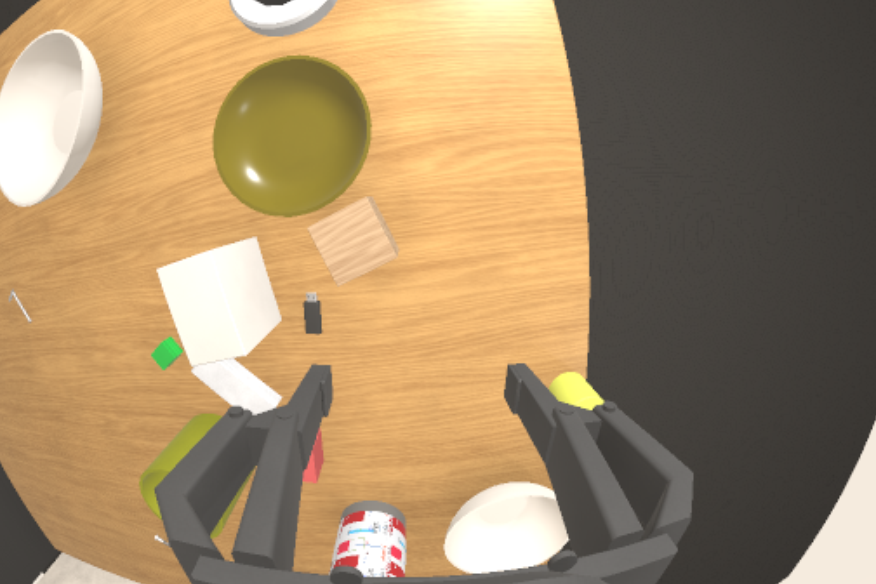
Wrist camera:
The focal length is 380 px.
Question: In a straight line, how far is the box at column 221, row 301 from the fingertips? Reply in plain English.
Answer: 141 mm from the fingertips.

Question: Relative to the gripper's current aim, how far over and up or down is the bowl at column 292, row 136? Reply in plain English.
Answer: The offset is 84 mm to the left and 116 mm up.

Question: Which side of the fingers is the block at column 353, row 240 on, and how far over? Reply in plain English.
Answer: Best guess: 35 mm to the left.

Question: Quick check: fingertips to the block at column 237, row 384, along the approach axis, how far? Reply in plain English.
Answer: 140 mm from the fingertips.

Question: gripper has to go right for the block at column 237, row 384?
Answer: No.

